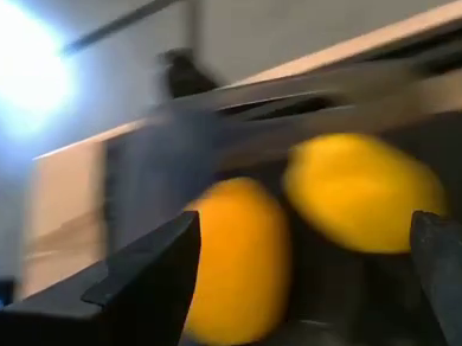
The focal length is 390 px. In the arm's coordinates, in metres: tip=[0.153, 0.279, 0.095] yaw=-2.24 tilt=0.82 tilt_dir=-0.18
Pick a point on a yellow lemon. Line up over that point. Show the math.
Yellow lemon: pixel (359, 185)
Spot straight below the gripper: (364, 251)
Offset right in the image: about 0.004 m
Offset up in the image: about 0.026 m
Image right, in the arm's axes = (cos(yaw), sin(yaw)) = (cos(-2.24), sin(-2.24)) = (-0.620, -0.784)
Image up, in the arm's axes = (-sin(yaw), cos(yaw)) = (0.784, -0.620)
Move = offset right * image right + offset up * image up = 0.004 * (-0.620, -0.784) + 0.026 * (0.784, -0.620) = (0.018, -0.019) m
Goal = tip + move = (0.153, 0.279) + (0.018, -0.019) = (0.171, 0.260) m
Length of the move = sqrt(0.018^2 + (-0.019)^2) = 0.026 m
Already lined up (within 0.02 m)? 0.026 >= 0.02, so no
